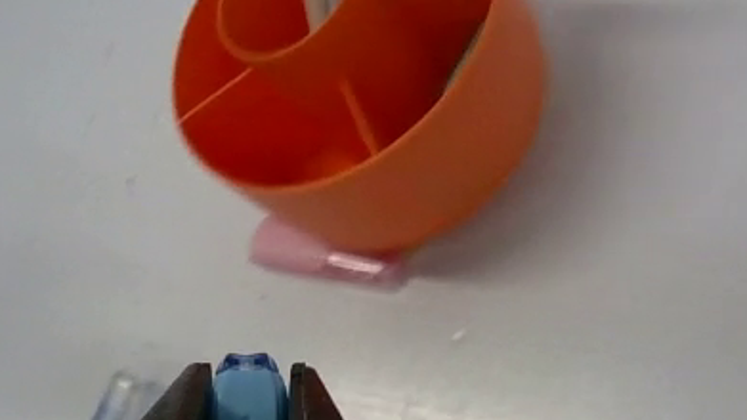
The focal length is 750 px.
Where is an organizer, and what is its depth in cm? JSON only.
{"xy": [337, 123], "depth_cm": 31.5}
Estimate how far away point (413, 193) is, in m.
0.289
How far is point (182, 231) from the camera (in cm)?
43.7
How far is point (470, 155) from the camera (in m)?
0.284
